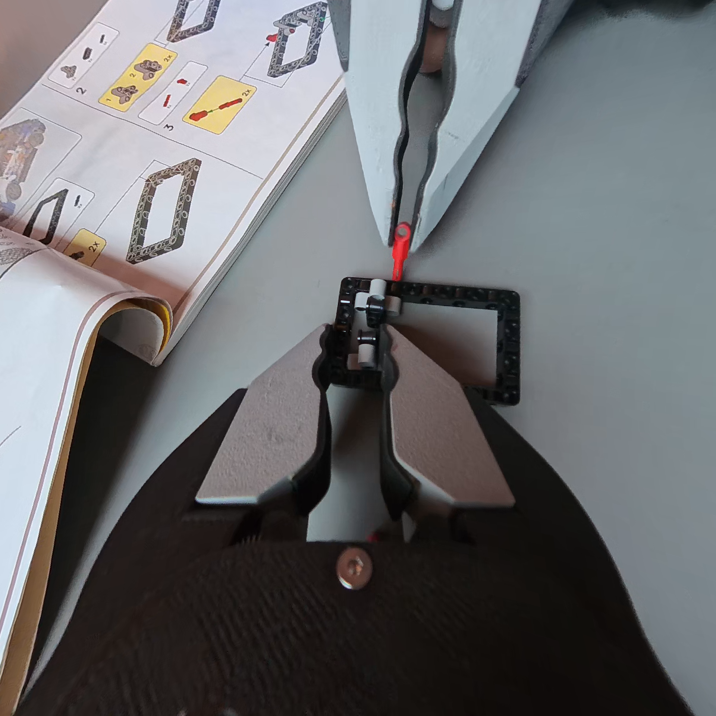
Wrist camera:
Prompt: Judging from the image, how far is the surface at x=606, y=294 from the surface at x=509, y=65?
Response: 4.4 in

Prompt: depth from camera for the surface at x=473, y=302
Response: 5.9 in

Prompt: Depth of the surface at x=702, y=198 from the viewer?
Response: 6.3 in

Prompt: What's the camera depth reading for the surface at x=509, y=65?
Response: 4.0 in

